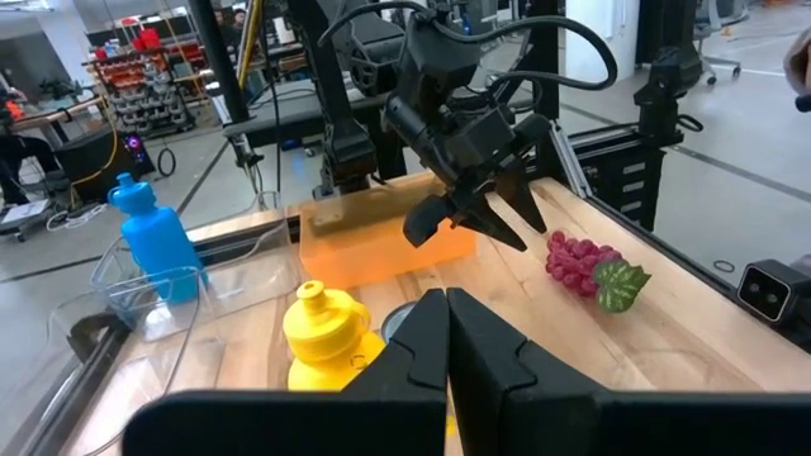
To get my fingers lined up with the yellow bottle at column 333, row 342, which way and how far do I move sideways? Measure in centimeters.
left: 5.6
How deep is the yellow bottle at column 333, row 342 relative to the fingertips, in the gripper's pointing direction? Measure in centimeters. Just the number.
11.1
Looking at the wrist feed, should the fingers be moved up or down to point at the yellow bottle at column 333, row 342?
down
